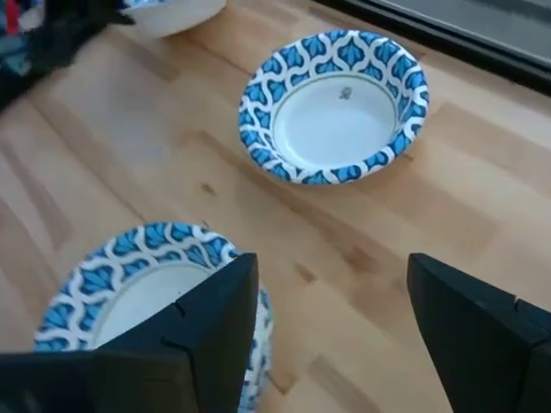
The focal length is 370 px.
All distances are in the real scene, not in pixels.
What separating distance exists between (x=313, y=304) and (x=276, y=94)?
22.5 cm

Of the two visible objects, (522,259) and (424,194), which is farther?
(424,194)

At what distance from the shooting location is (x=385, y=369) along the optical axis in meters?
0.278

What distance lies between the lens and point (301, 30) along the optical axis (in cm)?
47.1

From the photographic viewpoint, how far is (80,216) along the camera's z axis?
1.429 feet

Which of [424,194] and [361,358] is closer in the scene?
[361,358]

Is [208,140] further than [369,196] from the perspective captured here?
Yes

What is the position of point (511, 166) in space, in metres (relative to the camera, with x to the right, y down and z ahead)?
(0.212, -0.036, 0.318)

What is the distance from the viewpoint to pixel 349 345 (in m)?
0.293

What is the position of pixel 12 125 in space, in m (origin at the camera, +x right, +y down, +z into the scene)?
(-0.362, -0.112, 0.546)

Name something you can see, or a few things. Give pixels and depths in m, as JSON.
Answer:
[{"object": "single bowl", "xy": [336, 106], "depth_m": 0.399}]

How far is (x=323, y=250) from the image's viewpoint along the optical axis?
33.5 cm

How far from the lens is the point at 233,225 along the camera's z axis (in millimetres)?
374

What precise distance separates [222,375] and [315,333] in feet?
0.811

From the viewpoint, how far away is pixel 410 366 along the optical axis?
27.4 cm

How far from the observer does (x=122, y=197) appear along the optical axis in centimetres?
43.1

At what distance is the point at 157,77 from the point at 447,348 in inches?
20.06

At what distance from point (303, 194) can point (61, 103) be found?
0.387 meters
